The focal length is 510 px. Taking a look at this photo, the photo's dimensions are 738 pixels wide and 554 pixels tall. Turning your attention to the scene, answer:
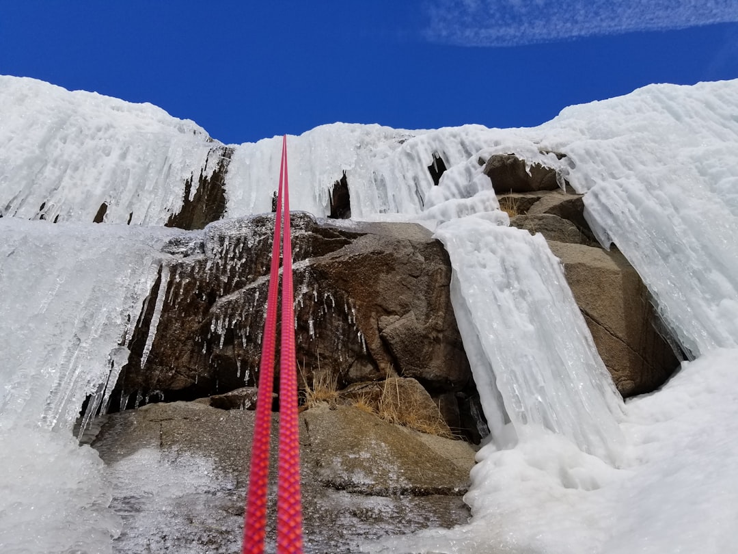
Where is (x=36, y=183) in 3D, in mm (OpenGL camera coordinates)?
(-4447, 1248, -6840)

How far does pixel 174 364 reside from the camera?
3869 millimetres

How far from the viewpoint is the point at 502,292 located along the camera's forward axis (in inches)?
163

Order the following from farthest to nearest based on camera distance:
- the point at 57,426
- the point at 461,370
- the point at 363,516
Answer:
the point at 461,370 → the point at 57,426 → the point at 363,516

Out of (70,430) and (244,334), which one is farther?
(244,334)

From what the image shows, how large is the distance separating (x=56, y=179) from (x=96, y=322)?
15.4 feet

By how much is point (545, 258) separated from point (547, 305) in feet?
1.87

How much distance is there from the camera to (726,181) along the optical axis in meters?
4.70

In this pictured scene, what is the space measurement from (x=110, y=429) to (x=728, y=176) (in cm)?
558

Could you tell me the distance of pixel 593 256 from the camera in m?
4.73

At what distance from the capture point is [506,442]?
11.2ft

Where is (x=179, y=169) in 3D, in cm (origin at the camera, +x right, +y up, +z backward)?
(-297, 167, -800)

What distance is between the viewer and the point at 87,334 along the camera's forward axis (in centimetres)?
336

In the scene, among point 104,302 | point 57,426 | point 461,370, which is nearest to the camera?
point 57,426

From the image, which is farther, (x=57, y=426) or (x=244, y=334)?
(x=244, y=334)

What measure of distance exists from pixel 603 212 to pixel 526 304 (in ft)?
6.06

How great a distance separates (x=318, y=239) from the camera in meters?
4.55

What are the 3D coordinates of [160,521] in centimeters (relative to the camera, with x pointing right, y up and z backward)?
(-92, -108, -225)

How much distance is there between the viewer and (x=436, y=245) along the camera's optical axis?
473 centimetres

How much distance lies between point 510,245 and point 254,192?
16.8 feet

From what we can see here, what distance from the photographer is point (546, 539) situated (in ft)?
7.11

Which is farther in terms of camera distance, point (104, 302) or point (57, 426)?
point (104, 302)

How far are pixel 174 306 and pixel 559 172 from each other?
4821 millimetres
